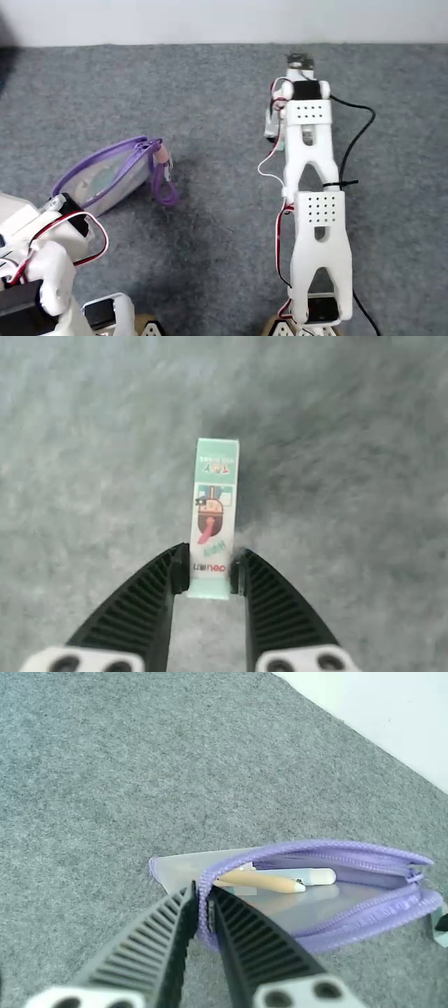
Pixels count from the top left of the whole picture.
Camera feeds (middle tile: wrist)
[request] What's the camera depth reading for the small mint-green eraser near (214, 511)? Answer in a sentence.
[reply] It's 4.6in away.
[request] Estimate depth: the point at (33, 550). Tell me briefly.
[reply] Roughly 6.0in from the viewpoint.
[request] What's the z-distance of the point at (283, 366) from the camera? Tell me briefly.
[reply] Maybe 5.0in.
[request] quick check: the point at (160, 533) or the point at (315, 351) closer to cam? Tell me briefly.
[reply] Closer: the point at (315, 351)
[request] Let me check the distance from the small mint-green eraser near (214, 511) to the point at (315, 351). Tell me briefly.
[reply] Looks like 2.9in.
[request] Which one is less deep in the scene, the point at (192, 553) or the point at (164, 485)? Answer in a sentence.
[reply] The point at (192, 553) is in front.
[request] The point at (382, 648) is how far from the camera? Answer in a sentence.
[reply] I'd estimate 6.3in.
